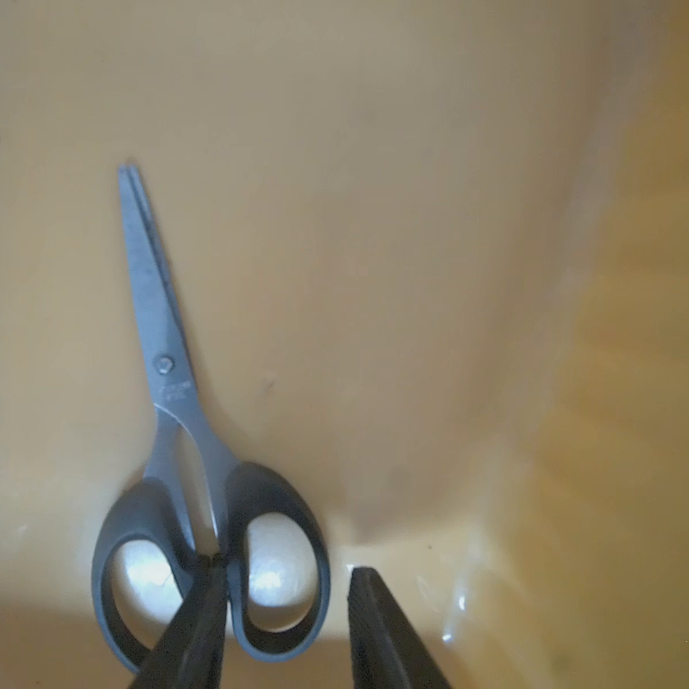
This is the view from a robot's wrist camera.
Robot, is the scissors under 0.057 meters from your finger tips?
A) No B) Yes
B
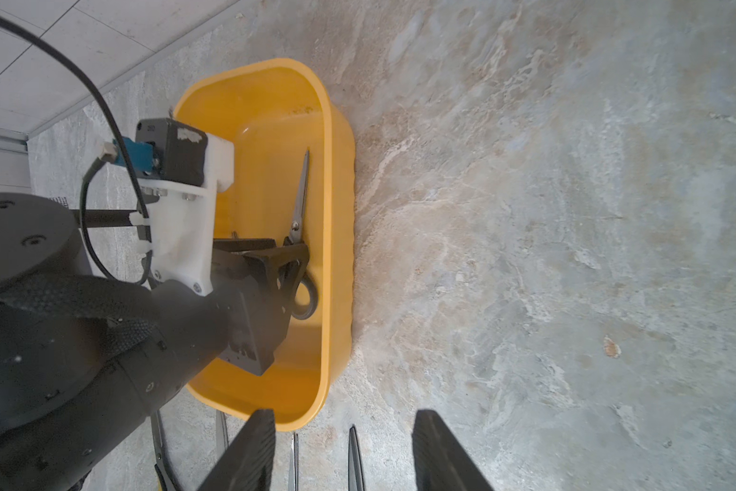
Robot, is the scissors at 304,311 under 0.3 meters from your finger tips?
A) Yes B) No
A
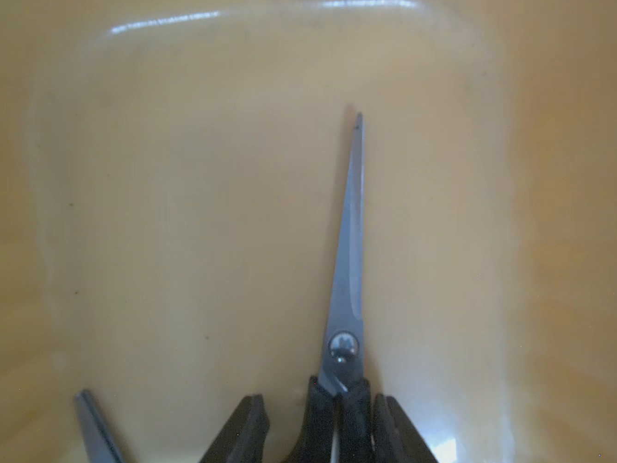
Robot, is the scissors under 0.03 meters from your finger tips?
A) No B) Yes
B
